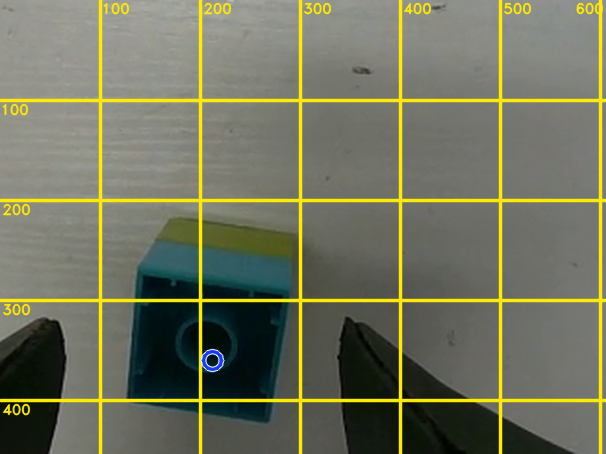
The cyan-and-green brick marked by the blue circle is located 8 mm from the end effector's fingertips.
